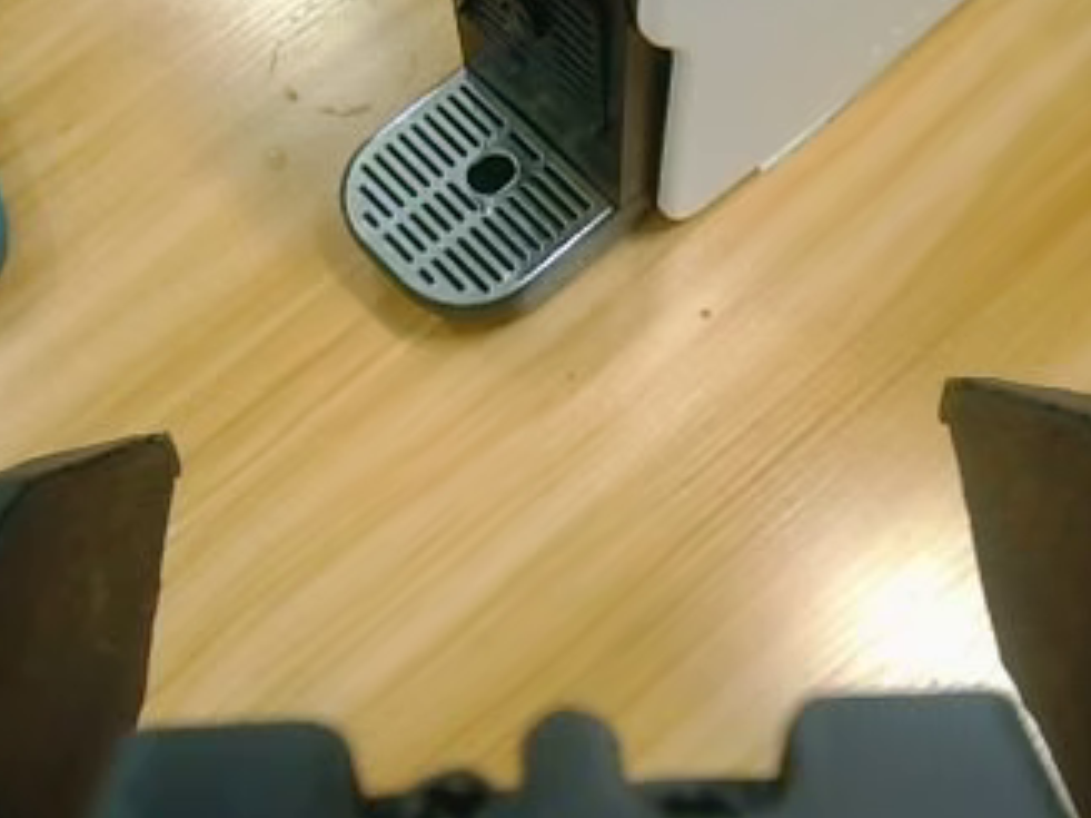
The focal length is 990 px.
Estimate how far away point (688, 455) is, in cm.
35.1
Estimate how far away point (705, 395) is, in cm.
35.7
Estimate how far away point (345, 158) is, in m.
0.388
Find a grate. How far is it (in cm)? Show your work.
Pixel: (465, 208)
Edges: (392, 276), (536, 132)
Size in the image = √((536 − 392)² + (276 − 132)²) = 204 px
Actual size ≈ 7.5 cm
Depth = focal length × actual size ÷ size in the image = 990 × 7.5 ÷ 204 = 36.4 cm
